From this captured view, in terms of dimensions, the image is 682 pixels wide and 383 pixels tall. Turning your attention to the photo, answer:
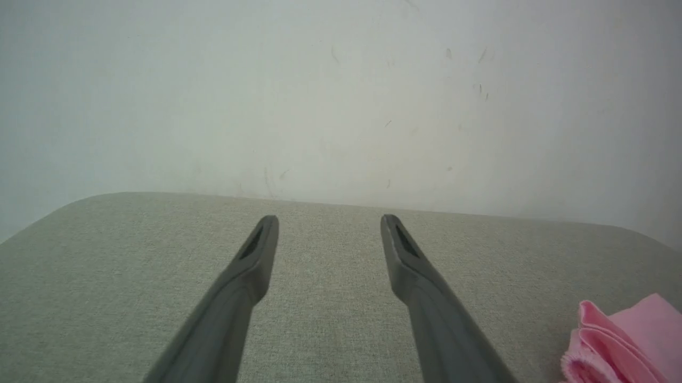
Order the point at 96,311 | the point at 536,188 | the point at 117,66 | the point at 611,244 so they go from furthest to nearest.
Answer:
the point at 536,188 > the point at 117,66 > the point at 611,244 > the point at 96,311

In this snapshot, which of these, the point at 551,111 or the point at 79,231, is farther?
the point at 551,111

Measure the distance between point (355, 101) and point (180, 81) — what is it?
318 millimetres

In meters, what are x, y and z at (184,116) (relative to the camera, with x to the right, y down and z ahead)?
(-0.296, -0.130, 0.496)

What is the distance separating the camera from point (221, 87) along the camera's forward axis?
476 millimetres

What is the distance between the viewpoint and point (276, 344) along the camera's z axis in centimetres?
19.9

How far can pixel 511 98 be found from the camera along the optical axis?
0.502 m

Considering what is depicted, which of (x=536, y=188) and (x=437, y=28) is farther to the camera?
(x=536, y=188)

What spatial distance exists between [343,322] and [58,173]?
69.8cm

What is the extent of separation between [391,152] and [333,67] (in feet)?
0.660

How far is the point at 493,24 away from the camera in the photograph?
0.444 metres

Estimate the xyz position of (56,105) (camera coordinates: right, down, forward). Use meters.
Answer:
(-0.542, -0.152, 0.474)

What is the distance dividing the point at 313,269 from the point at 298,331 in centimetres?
7.0

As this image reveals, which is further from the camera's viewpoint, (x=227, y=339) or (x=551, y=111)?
(x=551, y=111)

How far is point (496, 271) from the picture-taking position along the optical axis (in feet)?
0.998

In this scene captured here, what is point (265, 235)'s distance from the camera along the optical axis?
94 millimetres

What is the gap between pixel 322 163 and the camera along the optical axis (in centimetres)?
55.1

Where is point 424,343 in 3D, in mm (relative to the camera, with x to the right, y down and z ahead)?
(21, 39, 63)

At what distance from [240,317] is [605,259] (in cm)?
50.2

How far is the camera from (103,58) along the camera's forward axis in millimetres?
444

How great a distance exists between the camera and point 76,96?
0.469 metres

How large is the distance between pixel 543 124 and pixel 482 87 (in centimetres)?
16.4

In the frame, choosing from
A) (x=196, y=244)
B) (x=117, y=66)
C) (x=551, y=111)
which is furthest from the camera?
(x=551, y=111)
